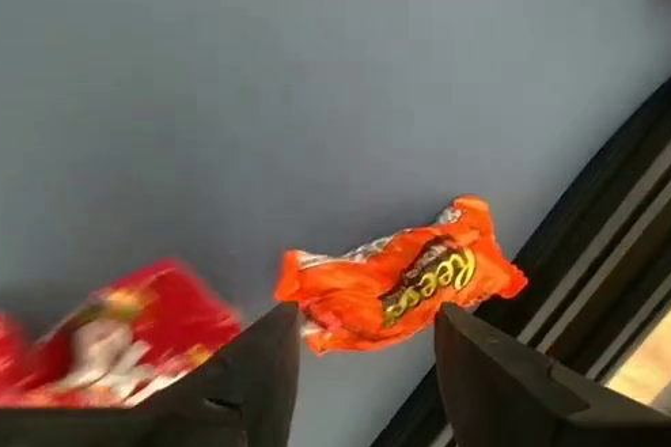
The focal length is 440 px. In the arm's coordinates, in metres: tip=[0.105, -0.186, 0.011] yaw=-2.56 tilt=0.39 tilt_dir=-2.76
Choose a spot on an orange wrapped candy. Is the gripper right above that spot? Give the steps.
Orange wrapped candy: at (398, 290)
Going straight down, the gripper lands at: (370, 316)
Error right in the picture ≈ 0.009 m
Error up in the picture ≈ 0.004 m
Picture right, in the arm's axes = (cos(yaw), sin(yaw)) = (cos(-2.56), sin(-2.56)) = (-0.836, -0.549)
Picture up, in the arm's axes = (-sin(yaw), cos(yaw)) = (0.549, -0.836)
Move = error right × picture right + error up × picture up = 0.009 × (-0.836, -0.549) + 0.004 × (0.549, -0.836) = (-0.005, -0.008) m
Target = tip + move = (0.105, -0.186) + (-0.005, -0.008) = (0.100, -0.194) m
Length of the move = √((-0.005)² + (-0.008)²) = 0.009 m
Lined up (within 0.02 m)? 0.009 < 0.02, so yes
